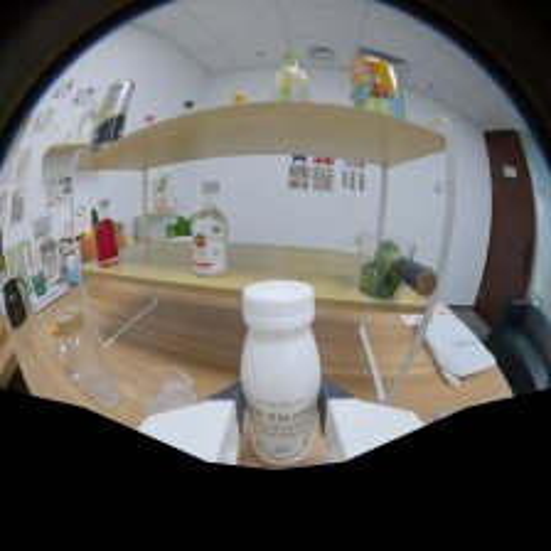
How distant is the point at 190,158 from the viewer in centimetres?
32.0

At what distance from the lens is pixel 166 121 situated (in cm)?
14.5

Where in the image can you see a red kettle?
(107, 242)

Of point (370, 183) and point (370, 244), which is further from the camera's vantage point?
point (370, 183)

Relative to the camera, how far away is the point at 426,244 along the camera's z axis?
5.949 ft

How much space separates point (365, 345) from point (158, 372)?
0.334m

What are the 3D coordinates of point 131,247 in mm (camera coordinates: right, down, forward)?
(-288, -60, 357)

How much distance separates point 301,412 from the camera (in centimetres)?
9.7

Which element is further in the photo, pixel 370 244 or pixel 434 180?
pixel 434 180

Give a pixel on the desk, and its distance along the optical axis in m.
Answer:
(185, 350), 0.330 m

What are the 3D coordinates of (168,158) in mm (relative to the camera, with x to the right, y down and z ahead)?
(-184, -204, 294)

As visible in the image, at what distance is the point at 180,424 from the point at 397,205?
219.9 cm

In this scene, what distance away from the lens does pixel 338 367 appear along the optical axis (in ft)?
1.018

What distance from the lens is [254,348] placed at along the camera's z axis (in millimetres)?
96

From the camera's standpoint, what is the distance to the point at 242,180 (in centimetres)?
189.1

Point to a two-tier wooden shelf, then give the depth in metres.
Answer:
(264, 134), 0.205 metres

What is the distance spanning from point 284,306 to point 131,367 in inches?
12.80

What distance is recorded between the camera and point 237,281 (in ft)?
0.689

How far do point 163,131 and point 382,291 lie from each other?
0.266 m

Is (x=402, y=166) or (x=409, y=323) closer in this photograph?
(x=409, y=323)

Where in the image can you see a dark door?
[505,222]
